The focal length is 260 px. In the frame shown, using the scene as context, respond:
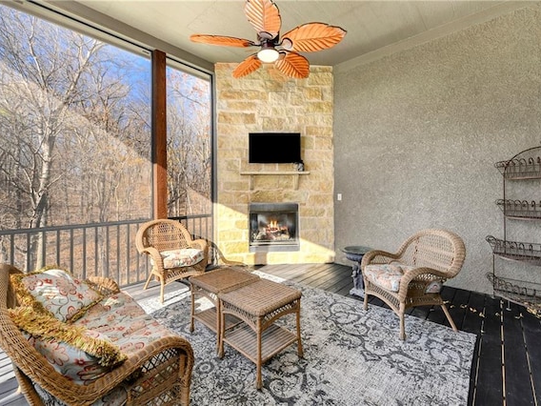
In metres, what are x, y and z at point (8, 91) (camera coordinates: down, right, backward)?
(-1.07, -2.53, -2.52)

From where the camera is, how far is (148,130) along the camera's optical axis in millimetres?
3549

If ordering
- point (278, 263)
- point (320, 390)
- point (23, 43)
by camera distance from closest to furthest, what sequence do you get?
point (320, 390)
point (23, 43)
point (278, 263)

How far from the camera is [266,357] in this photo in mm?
1686

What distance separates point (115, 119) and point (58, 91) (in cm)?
59

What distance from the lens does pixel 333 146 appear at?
433 centimetres

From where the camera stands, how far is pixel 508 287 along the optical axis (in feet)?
9.37

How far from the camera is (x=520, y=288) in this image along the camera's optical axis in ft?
9.18

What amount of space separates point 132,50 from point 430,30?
384cm

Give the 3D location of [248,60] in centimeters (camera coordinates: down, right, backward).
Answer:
(-142, -22, -261)

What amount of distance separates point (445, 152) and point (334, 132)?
163 centimetres

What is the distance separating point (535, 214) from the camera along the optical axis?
2717 millimetres

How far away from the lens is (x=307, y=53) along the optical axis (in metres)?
3.94

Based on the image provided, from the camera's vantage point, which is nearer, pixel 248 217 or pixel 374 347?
pixel 374 347

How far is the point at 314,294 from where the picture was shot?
9.97ft

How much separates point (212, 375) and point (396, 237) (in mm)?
2976

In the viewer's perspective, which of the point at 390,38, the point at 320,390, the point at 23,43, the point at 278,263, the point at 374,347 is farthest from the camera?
the point at 278,263

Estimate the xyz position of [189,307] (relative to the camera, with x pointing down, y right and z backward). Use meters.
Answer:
(1.09, -0.85, -2.72)

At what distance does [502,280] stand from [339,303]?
6.02ft

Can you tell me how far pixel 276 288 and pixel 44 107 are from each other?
3.02m

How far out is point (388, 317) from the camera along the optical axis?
248 centimetres

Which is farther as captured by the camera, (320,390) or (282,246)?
(282,246)
